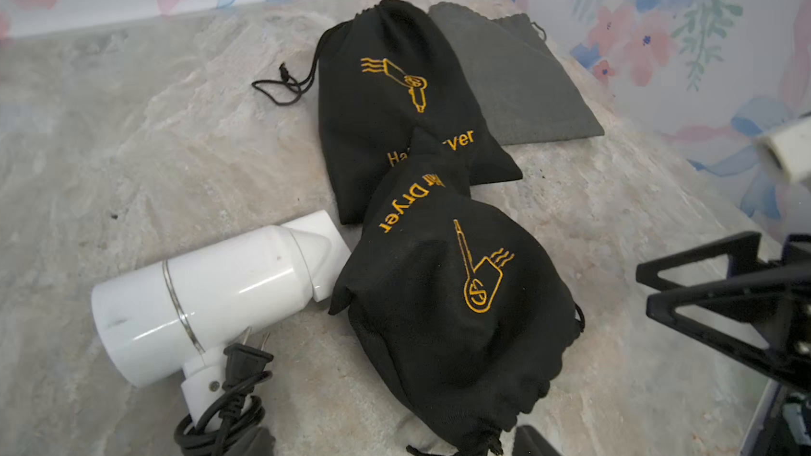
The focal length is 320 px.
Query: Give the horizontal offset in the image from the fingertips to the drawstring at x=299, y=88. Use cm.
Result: left 10.7 cm
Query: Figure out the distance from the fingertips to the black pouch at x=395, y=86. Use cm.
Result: around 28.7 cm
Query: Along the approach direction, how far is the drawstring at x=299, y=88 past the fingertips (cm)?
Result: around 34.6 cm
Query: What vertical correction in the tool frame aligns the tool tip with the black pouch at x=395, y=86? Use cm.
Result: up 8.5 cm
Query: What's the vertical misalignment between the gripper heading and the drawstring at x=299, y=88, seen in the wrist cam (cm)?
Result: up 8.2 cm
